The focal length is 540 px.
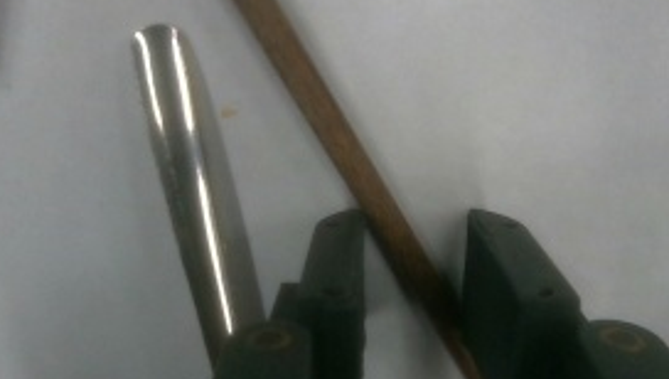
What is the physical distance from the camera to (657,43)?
0.098m

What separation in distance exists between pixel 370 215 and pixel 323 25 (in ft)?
0.120

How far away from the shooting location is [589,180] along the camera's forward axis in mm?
103

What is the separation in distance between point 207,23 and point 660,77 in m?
0.086

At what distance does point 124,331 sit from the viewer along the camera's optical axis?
0.111 m

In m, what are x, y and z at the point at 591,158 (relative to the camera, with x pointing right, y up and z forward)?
(0.051, 0.006, 0.103)

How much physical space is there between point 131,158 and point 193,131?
0.043 ft

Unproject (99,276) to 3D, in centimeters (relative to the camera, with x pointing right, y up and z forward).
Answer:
(-4.7, -1.8, 10.9)

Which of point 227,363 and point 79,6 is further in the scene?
point 79,6

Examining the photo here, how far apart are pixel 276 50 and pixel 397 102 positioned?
24mm

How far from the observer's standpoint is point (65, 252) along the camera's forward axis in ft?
0.356

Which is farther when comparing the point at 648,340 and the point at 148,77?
the point at 148,77

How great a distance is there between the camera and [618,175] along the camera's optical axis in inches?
4.06

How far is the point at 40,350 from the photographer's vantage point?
0.112m

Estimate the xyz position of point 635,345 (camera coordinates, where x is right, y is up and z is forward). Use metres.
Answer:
(0.037, -0.019, 0.062)

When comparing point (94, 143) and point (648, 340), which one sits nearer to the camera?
point (648, 340)

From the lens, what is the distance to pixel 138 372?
11.3cm

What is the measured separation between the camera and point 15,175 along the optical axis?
106mm

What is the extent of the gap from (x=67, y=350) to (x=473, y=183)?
90 mm

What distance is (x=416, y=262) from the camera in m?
0.106

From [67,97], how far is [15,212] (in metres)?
0.025
